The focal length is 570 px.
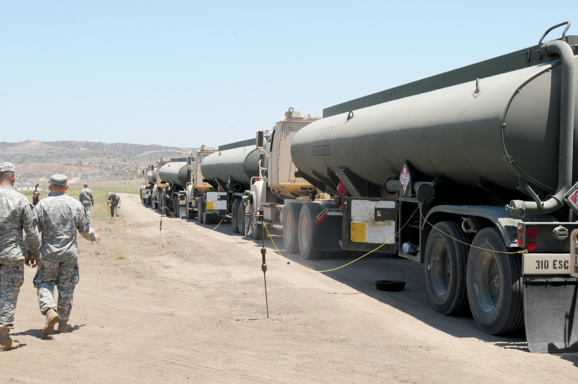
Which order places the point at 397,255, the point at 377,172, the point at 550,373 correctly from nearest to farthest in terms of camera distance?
the point at 550,373, the point at 377,172, the point at 397,255

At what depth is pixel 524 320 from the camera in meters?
6.33

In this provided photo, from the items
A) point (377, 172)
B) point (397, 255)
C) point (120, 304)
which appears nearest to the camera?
point (120, 304)

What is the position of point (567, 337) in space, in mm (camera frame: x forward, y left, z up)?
(5981, -2910, -1520)

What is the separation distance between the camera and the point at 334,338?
6.61 m

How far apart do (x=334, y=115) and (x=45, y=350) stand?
8.54 meters

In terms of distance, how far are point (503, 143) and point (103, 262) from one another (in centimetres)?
996

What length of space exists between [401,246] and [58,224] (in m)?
5.44

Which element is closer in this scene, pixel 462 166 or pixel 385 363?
pixel 385 363

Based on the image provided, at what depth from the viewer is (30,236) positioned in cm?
631

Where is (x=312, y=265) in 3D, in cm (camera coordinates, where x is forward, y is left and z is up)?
(1270, -52, -162)

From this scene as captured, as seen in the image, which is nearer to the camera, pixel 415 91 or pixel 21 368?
pixel 21 368

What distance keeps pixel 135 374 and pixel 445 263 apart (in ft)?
15.1

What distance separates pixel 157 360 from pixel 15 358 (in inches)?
55.7

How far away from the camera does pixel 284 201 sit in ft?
53.7

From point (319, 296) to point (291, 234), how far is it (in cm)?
527

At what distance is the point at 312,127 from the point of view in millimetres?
13617

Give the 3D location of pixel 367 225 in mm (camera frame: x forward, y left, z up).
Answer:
(10045, -1381, -588)

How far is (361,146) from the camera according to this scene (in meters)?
10.2

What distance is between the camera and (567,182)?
6219mm

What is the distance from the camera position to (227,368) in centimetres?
545

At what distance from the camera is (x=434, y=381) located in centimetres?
508

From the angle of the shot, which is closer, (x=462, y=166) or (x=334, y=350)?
(x=334, y=350)
